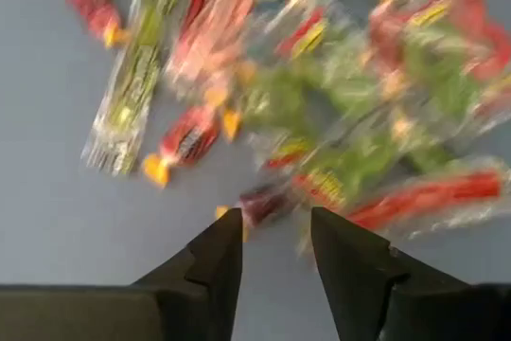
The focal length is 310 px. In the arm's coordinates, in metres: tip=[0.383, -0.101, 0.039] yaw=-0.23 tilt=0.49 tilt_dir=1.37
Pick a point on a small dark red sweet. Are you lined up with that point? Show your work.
Small dark red sweet: pixel (261, 205)
Going straight down, the gripper lands at: (272, 224)
Offset right in the picture ≈ -0.005 m
Offset up in the picture ≈ 0.010 m
Picture right, in the arm's axes = (cos(yaw), sin(yaw)) = (cos(-0.23), sin(-0.23)) = (0.974, -0.228)
Picture up, in the arm's axes = (-sin(yaw), cos(yaw)) = (0.228, 0.974)
Move = offset right · picture right + offset up · picture up = -0.005 · (0.974, -0.228) + 0.010 · (0.228, 0.974) = (-0.003, 0.011) m
Goal = tip + move = (0.383, -0.101) + (-0.003, 0.011) = (0.380, -0.090) m
Distance to move = √((-0.003)² + 0.011²) = 0.011 m
Lined up (within 0.02 m)? 0.011 < 0.02, so yes
